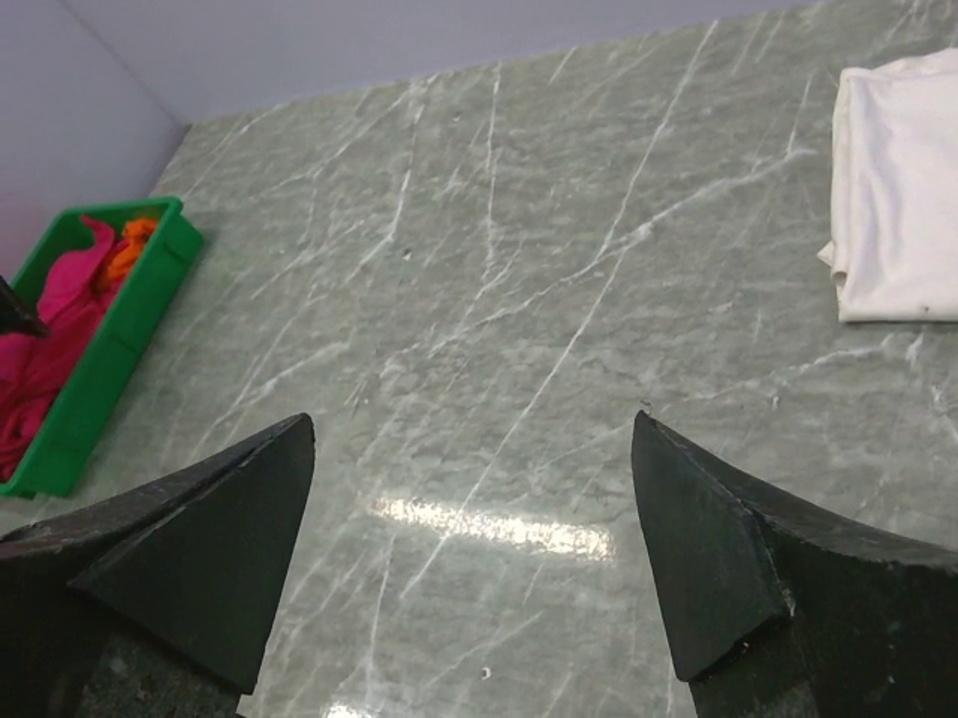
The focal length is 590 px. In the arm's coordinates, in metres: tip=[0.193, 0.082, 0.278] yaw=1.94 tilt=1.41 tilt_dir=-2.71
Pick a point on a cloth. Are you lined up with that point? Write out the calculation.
Cloth: pixel (889, 253)
Spot straight below the gripper: (650, 587)
Offset right in the image ≈ 0.191 m
Offset up in the image ≈ 0.202 m
Image right, in the arm's axes = (cos(yaw), sin(yaw)) = (cos(1.94), sin(1.94)) = (-0.361, 0.933)
Image up, in the arm's axes = (-sin(yaw), cos(yaw)) = (-0.933, -0.361)
Move = offset right · image right + offset up · image up = 0.191 · (-0.361, 0.933) + 0.202 · (-0.933, -0.361) = (-0.257, 0.105) m
Goal = tip + move = (0.193, 0.082) + (-0.257, 0.105) = (-0.064, 0.187) m
Length of the move = √((-0.257)² + 0.105²) = 0.278 m
Lined up (within 0.02 m)? 0.278 ≥ 0.02, so no
